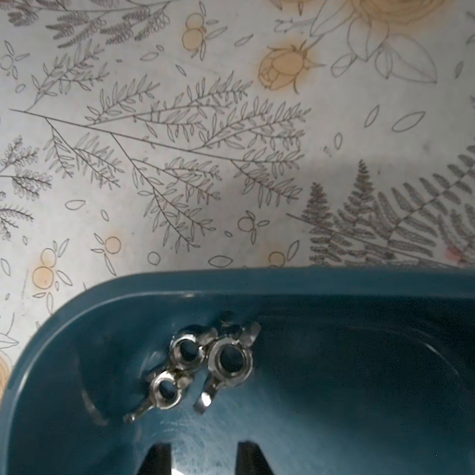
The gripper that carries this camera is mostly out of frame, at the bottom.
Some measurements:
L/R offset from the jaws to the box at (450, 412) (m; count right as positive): 0.089
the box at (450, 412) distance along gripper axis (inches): 1.0
